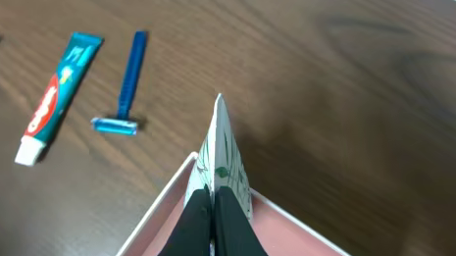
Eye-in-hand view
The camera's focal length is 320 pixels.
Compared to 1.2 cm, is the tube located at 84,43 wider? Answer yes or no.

Yes

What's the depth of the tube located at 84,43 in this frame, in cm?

34.2

